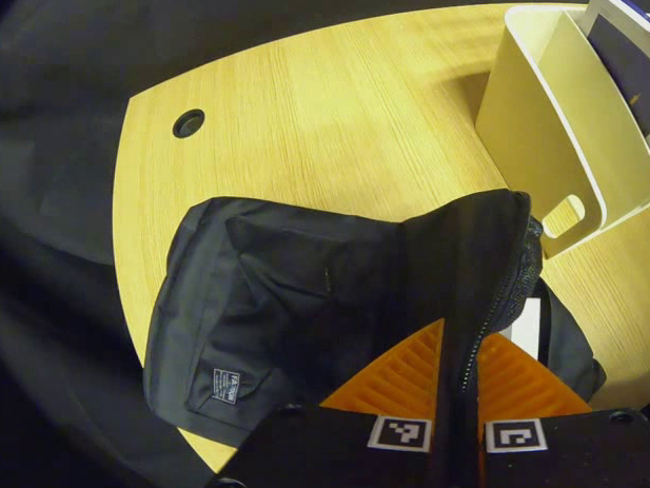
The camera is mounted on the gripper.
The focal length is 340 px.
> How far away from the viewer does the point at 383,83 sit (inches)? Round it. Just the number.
17
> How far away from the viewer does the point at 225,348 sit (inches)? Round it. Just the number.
12
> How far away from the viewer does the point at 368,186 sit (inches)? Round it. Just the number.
15
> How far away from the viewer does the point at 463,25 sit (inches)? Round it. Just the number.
17
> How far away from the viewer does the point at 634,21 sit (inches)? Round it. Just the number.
5
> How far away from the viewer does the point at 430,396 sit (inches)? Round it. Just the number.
4
